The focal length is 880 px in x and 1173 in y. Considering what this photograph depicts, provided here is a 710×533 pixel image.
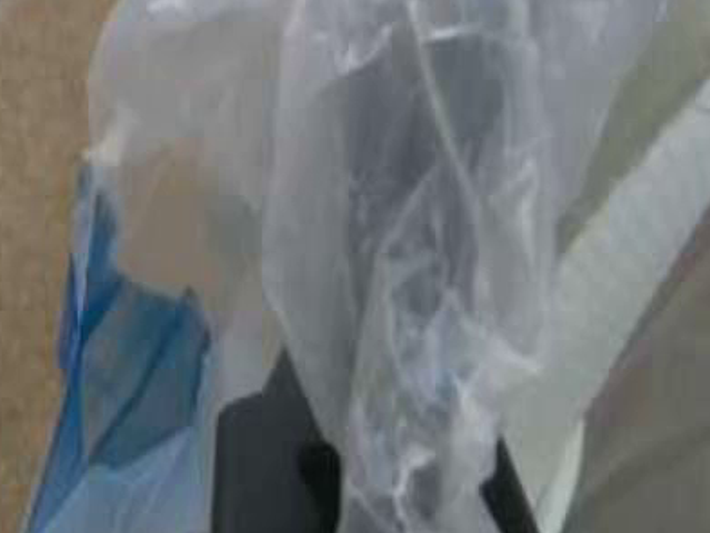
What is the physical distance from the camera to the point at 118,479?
17.8 centimetres

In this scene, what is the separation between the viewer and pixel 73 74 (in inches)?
22.91

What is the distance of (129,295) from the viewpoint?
17.1cm

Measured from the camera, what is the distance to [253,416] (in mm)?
130

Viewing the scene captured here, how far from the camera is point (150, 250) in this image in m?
0.165
